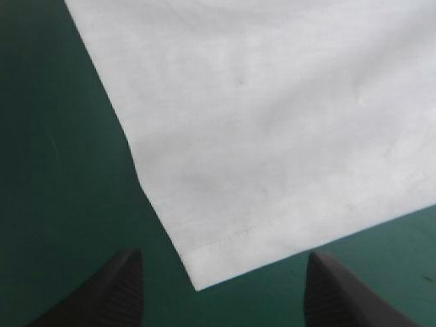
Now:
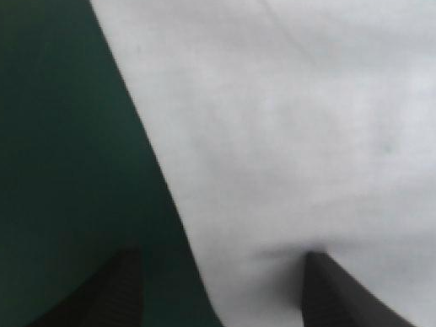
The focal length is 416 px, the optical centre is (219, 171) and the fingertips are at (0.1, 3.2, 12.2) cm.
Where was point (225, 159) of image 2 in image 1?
[149, 93]
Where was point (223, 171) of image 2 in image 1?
[149, 100]
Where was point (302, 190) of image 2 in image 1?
[196, 111]
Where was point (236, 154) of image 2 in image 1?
[155, 89]
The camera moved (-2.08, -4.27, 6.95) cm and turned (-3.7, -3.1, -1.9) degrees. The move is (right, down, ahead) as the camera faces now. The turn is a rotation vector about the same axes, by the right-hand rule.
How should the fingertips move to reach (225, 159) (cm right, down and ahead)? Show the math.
Match in image 1: (149, 93)
Lens distortion: small
Without the rotation = (149, 93) rotated by (3.7, 3.1, 1.9) degrees = (174, 64)
Disparity in y = 64 - 159 = -95 px
Pixels from centre = 64 - 171 = -107 px
Depth = (focal length · move down - pixels from centre · move ahead) / disparity = (416 · (-4.27) - (-107) · 6.95) / (-95) = (-1776.32 - (-743.65)) / (-95) = -1032.67 / (-95) = 10.9 cm
Right of the camera = (x - centre x) · depth / focal length = (225 - 219) · 10.9 / 416 = 0.2 cm
Down from the camera = (y - centre y) · depth / focal length = (159 - 171) · 10.9 / 416 = -0.3 cm
Offset = (right, down, depth) - fingertips = (0.2, -0.3, 10.9) - (0.1, 3.2, 12.2) = (0.1, -3.5, -1.3) cm
If I closed now, would that point be between the fingertips? no
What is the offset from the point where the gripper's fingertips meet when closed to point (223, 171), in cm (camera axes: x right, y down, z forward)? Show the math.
Match in image 1: (149, 100)
Lens distortion: small
Without the rotation = (149, 100) rotated by (3.7, 3.1, 1.9) degrees = (174, 71)
Disparity in y = 71 - 171 = -100 px
Pixels from centre = 71 - 171 = -100 px
Depth = (focal length · move down - pixels from centre · move ahead) / disparity = (416 · (-4.27) - (-100) · 6.95) / (-100) = (-1776.32 - (-695)) / (-100) = -1081.32 / (-100) = 10.8 cm
Right of the camera = (x - centre x) · depth / focal length = (223 - 219) · 10.8 / 416 = 0.1 cm
Down from the camera = (y - centre y) · depth / focal length = (171 - 171) · 10.8 / 416 = 0.0 cm
Offset = (right, down, depth) - fingertips = (0.1, 0.0, 10.8) - (0.1, 3.2, 12.2) = (0.0, -3.2, -1.4) cm
If I closed now, would that point be between the fingertips? no
